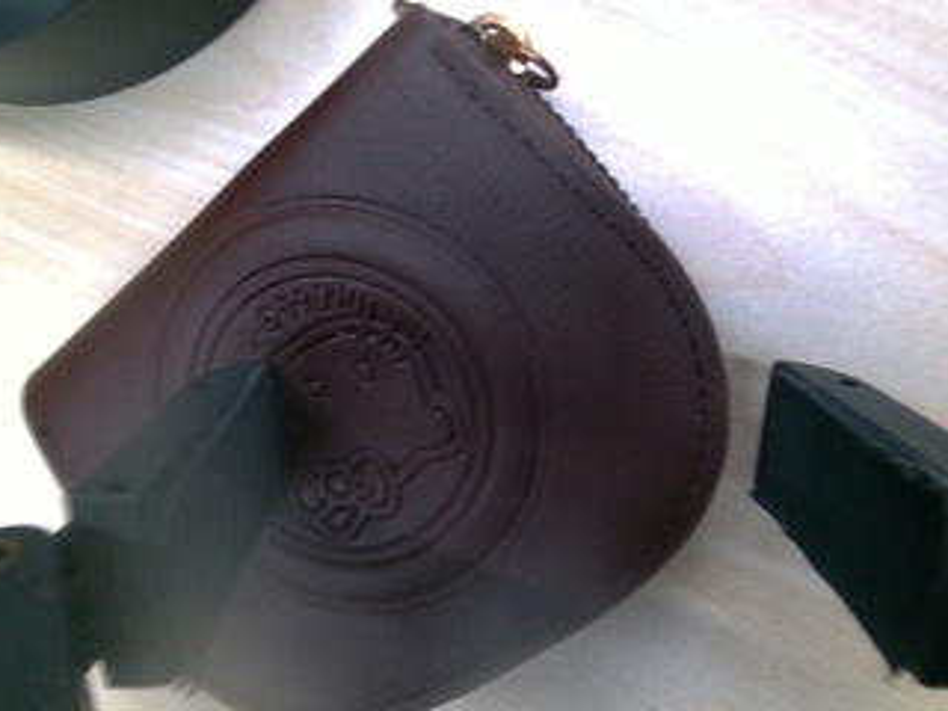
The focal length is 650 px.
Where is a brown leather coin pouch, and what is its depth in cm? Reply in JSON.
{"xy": [425, 259], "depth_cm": 8.7}
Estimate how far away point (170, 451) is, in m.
0.066
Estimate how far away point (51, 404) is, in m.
0.107
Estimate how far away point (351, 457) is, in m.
0.097
